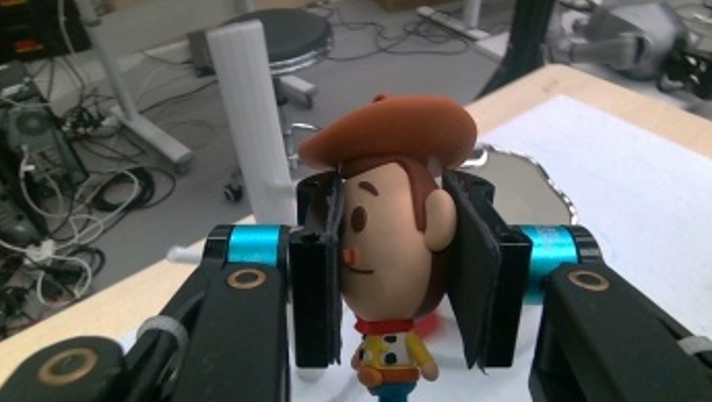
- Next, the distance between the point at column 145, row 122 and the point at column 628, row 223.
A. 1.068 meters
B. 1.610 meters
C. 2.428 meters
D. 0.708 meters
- B.
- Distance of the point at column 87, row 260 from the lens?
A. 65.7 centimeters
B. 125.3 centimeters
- B.
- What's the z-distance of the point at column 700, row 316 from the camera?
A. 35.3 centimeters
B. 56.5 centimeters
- A.
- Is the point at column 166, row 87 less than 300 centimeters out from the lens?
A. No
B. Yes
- B.
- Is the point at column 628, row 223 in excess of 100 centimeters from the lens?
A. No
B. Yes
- A.
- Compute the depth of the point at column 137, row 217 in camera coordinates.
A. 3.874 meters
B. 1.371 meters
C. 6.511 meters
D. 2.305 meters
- B.
